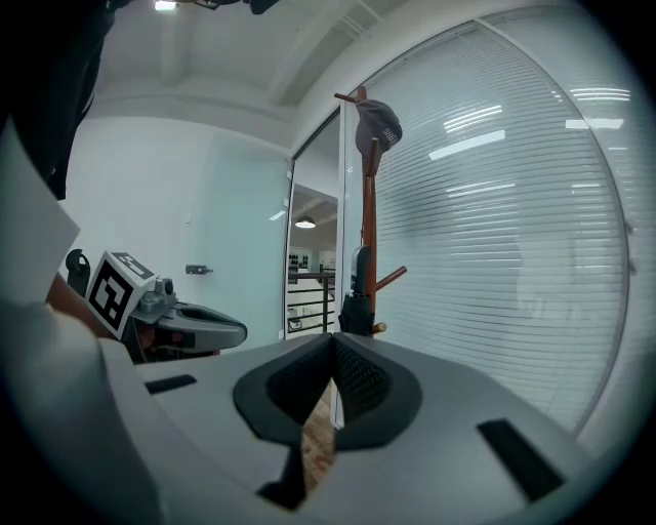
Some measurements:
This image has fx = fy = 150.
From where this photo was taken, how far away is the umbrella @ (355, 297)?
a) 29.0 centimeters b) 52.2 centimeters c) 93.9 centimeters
a
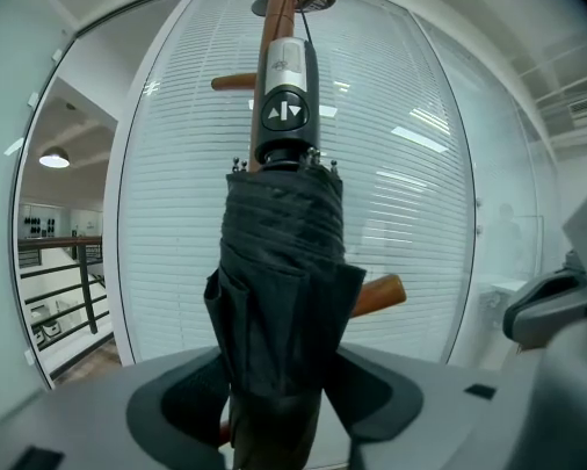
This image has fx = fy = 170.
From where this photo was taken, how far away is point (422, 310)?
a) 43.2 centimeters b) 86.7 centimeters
a
